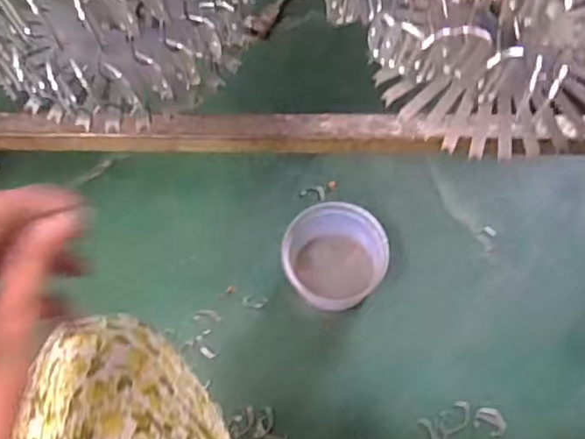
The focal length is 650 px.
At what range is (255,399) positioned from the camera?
72.4cm

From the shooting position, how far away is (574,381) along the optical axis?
0.72m

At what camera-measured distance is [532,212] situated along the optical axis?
0.79 m

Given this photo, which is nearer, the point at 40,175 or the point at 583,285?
the point at 583,285

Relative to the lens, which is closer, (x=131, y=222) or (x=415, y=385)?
(x=415, y=385)

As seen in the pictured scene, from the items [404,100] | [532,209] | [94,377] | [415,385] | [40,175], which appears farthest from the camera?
[40,175]

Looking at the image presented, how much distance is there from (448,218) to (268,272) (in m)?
0.23

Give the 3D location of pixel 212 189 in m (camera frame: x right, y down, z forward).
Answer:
(-0.102, -0.038, 0.834)

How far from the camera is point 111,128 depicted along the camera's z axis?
1.644ft

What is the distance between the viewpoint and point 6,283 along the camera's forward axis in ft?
0.96

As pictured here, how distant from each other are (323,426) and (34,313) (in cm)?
47.6

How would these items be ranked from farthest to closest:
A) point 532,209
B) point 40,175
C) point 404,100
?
1. point 40,175
2. point 532,209
3. point 404,100

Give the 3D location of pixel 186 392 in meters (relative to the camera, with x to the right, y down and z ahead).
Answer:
(-0.071, 0.117, 0.442)

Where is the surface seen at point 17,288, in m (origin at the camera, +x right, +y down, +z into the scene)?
(-0.123, 0.031, 0.295)

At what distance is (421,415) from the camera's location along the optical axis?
70.7 cm

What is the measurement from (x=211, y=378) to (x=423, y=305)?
25.7 centimetres

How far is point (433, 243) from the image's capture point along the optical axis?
77.8 cm

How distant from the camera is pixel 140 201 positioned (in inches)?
33.22

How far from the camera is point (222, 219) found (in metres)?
0.82

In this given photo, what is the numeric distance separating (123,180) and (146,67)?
1.386 feet

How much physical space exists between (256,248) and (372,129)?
22.4 centimetres

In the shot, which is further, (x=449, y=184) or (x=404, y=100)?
(x=449, y=184)

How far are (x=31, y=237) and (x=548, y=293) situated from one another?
62.2cm
